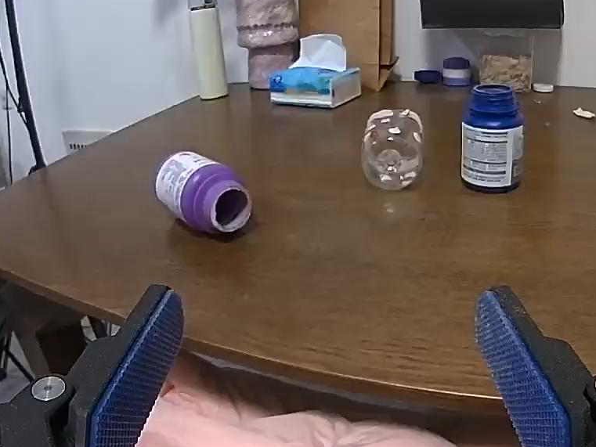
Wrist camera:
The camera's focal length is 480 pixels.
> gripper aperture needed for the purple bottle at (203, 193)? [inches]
2.5 in
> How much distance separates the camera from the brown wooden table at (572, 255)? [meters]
0.343 m or so.
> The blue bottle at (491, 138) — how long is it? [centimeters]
Roughly 10.7 cm at its longest.
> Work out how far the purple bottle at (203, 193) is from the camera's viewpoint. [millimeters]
397 mm from the camera.
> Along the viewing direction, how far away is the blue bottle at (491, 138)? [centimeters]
I'd say 44.4 cm.
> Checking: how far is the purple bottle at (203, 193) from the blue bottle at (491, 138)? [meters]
I get 0.269 m.
